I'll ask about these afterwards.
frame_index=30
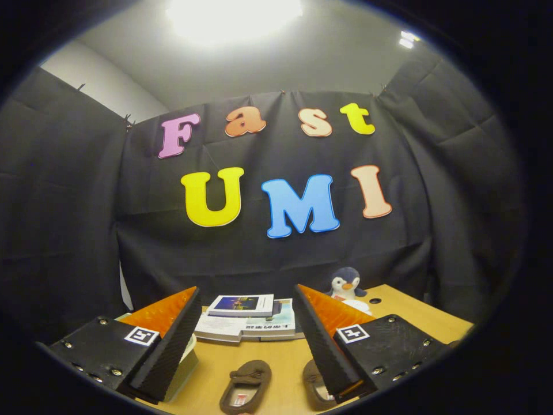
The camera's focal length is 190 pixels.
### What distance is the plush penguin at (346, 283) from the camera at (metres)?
0.557

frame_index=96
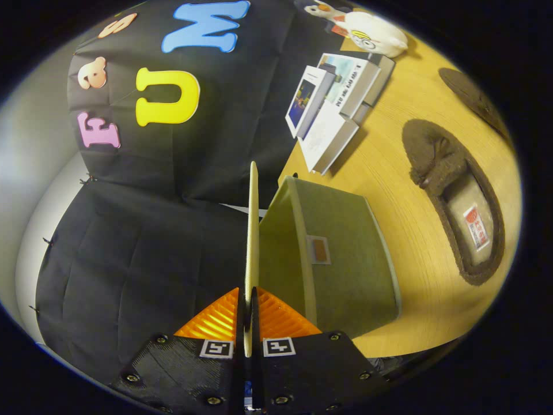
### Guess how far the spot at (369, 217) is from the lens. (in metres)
0.308

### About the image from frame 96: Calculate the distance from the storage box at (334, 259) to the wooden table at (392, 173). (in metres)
0.206

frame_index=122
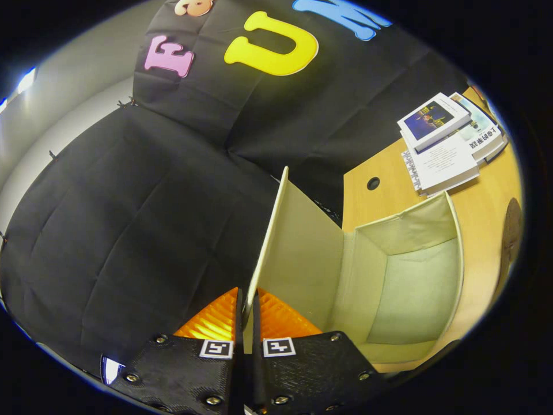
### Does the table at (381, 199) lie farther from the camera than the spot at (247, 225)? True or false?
False

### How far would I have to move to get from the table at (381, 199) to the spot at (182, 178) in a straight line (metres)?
0.749

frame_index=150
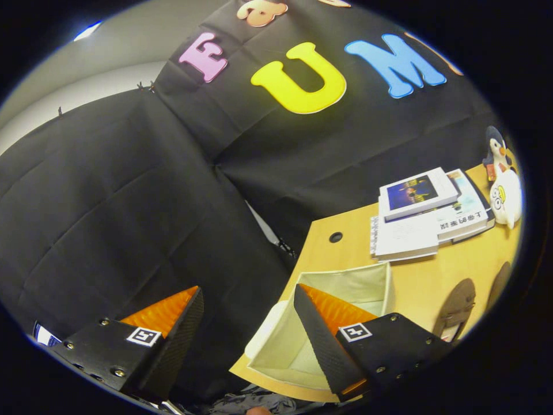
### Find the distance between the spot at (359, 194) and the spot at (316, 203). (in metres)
0.216

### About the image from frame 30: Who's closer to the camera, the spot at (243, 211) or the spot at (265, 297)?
spot at (265, 297)

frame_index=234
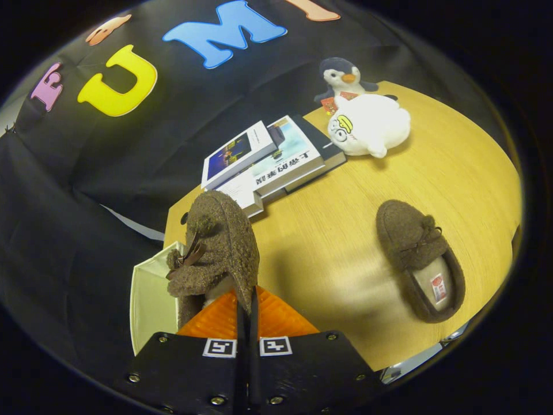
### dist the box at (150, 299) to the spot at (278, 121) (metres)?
0.654

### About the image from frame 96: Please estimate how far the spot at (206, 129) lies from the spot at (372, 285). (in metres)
0.837

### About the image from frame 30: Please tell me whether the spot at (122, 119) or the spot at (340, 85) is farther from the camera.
spot at (340, 85)

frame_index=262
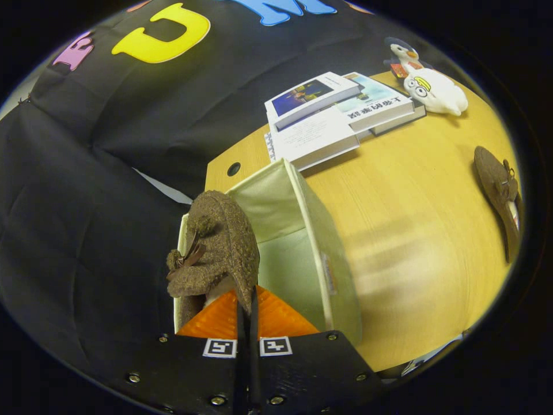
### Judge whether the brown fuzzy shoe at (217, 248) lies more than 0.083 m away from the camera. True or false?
True

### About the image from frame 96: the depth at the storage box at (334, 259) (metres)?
0.216

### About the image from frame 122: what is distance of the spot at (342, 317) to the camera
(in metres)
0.246

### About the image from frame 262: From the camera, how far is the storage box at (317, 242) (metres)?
0.147

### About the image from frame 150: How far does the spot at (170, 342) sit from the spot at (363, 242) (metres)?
0.619

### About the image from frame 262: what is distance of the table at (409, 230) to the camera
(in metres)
0.246

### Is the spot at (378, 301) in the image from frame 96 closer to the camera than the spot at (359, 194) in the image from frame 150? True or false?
True

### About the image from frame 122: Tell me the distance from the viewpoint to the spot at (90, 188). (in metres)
0.456

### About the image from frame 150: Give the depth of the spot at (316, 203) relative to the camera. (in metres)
0.873

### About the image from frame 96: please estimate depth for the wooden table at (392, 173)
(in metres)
0.284

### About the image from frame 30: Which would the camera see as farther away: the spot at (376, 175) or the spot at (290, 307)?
spot at (376, 175)

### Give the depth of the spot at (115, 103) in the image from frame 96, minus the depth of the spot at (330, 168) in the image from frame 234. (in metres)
0.089

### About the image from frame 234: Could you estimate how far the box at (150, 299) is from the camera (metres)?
0.307

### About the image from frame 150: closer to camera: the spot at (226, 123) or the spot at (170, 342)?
spot at (170, 342)

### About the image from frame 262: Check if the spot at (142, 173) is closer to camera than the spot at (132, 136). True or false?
False

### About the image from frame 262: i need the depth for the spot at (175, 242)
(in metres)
0.770

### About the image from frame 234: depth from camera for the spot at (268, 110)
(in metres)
0.623

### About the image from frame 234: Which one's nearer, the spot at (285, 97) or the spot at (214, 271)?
spot at (214, 271)

